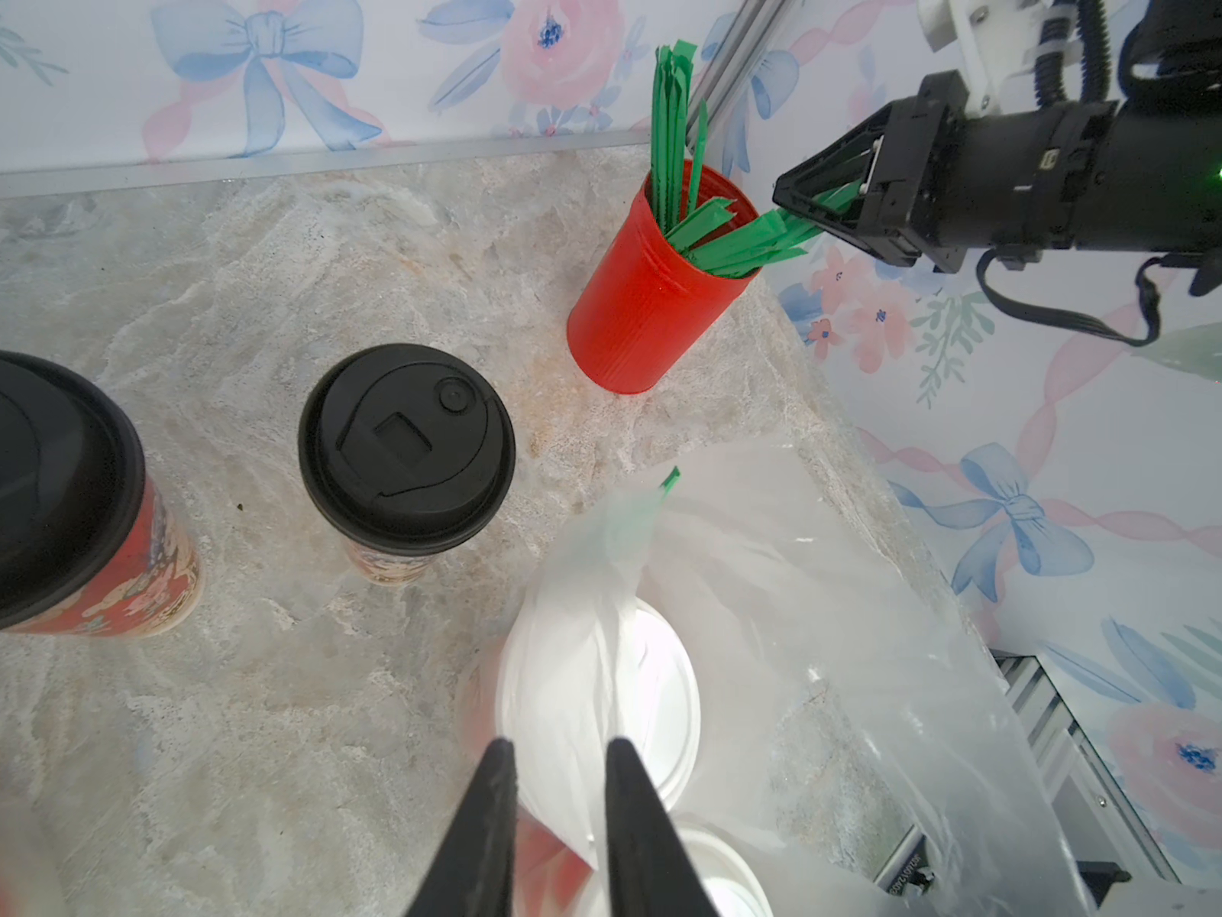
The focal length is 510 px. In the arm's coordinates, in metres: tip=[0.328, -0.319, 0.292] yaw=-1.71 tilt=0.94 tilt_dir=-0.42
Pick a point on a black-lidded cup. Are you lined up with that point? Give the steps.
Black-lidded cup: at (408, 453)
Where the gripper would land, going straight down: (415, 727)
Gap right in the image ~ -0.032 m
Gap up in the image ~ 0.096 m
Image right, in the arm's axes = (cos(yaw), sin(yaw)) = (cos(-1.71), sin(-1.71)) = (-0.139, -0.990)
Image up, in the arm's axes = (-sin(yaw), cos(yaw)) = (0.990, -0.139)
Move = gap right * image right + gap up * image up = -0.032 * (-0.139, -0.990) + 0.096 * (0.990, -0.139) = (0.099, 0.018) m
New position = tip + move = (0.328, -0.319) + (0.099, 0.018) = (0.427, -0.301) m
Length of the move = sqrt(0.099**2 + 0.018**2) = 0.101 m
Lined up (within 0.02 m)? 0.101 >= 0.02, so no
